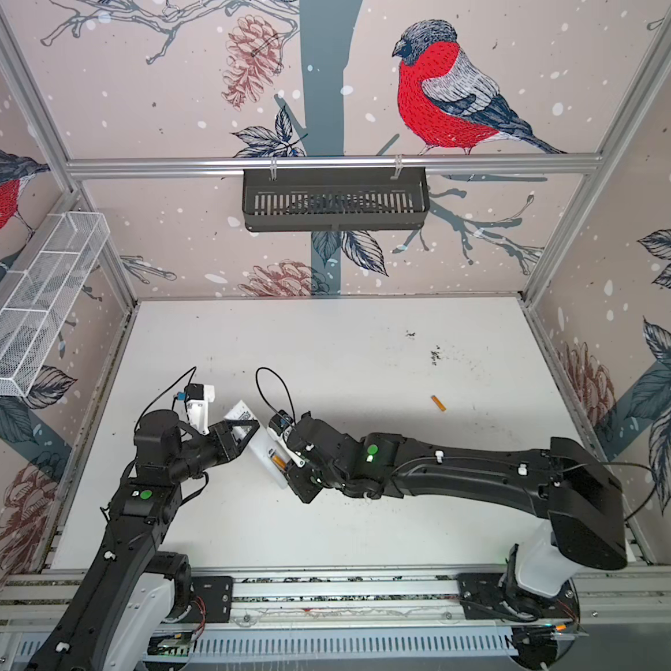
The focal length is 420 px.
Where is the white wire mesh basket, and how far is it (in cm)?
(38, 295), 82.7 cm
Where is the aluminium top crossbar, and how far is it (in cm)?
(391, 166), 94.2 cm
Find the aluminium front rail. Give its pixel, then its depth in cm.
(327, 597), 75.9 cm
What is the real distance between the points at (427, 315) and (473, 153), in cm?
44.1
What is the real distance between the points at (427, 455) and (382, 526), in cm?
37.9
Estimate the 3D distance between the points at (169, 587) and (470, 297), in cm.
107.7
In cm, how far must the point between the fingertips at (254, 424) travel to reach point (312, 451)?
23.0
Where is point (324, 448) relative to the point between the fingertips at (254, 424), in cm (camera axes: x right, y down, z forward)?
12.4, -0.9, -20.1
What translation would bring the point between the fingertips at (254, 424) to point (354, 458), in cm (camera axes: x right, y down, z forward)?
16.8, 1.1, -17.8
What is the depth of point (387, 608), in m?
0.739
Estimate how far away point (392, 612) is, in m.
0.731
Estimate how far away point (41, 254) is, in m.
0.838
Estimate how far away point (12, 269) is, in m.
0.798
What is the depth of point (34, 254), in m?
0.831
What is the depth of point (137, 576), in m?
0.538
